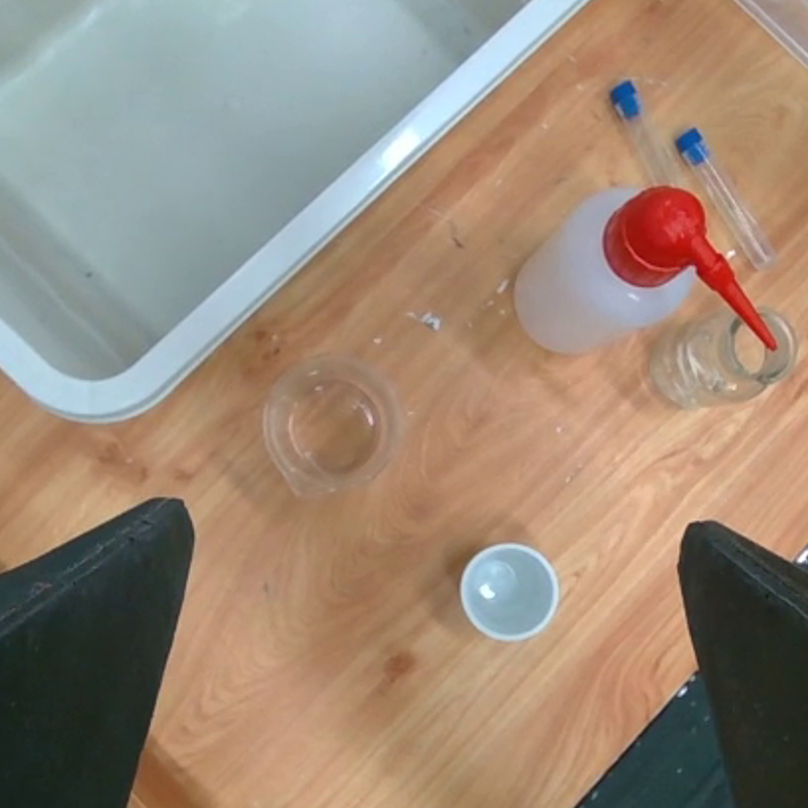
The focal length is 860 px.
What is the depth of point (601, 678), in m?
0.436
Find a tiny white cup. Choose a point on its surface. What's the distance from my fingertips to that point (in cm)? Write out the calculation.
Where the fingertips would meet: at (431, 525), depth ≈ 14.9 cm
Tiny white cup: at (509, 583), depth ≈ 40.7 cm
Ahead = object depth - fingertip depth = 40.7 - 14.9 = 25.8 cm
Right of the fingertips ≈ 3.6 cm
Down from the fingertips ≈ 6.0 cm
Distance = sqrt(ahead^2 + right^2 + down^2) = sqrt(25.8^2 + 3.6^2 + 6.0^2) = 26.7 cm
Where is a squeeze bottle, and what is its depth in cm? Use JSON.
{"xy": [603, 282], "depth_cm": 33.5}
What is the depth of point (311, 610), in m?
0.421
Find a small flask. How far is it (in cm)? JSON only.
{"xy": [713, 365], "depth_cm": 38.9}
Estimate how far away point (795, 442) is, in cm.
45.5
